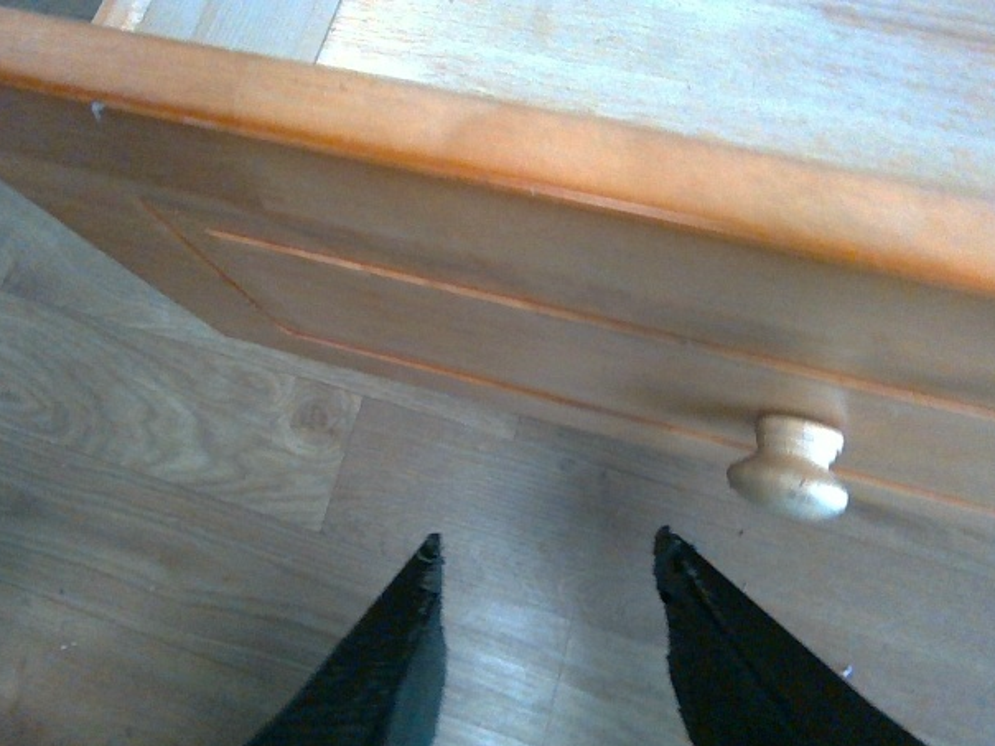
Q: gripper pushed 2.9 inches where it points... still short of the round knob at 791,466? Answer in JSON.
A: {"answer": false}
Q: Which way should I jog the tool to line it up with the round knob at 791,466, left or right? Answer in JSON.
A: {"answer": "right"}
